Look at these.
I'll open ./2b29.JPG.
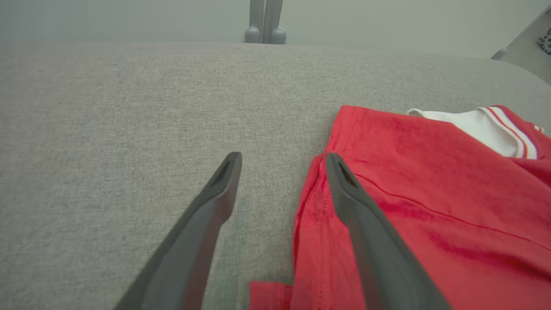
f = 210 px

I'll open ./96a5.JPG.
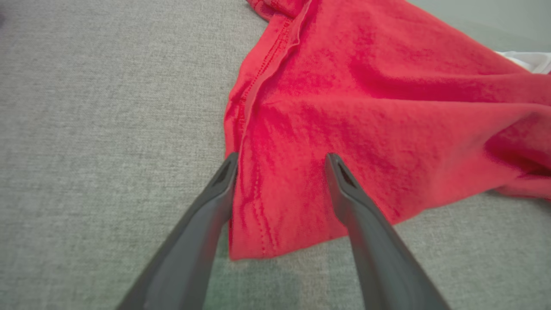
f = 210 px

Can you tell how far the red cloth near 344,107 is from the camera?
About 4.4 inches.
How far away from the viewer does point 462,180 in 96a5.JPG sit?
About 4.6 inches.
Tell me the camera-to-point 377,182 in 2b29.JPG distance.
About 5.9 inches.
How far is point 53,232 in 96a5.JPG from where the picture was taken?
About 3.2 inches.
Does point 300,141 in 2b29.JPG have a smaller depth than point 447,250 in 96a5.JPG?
No.
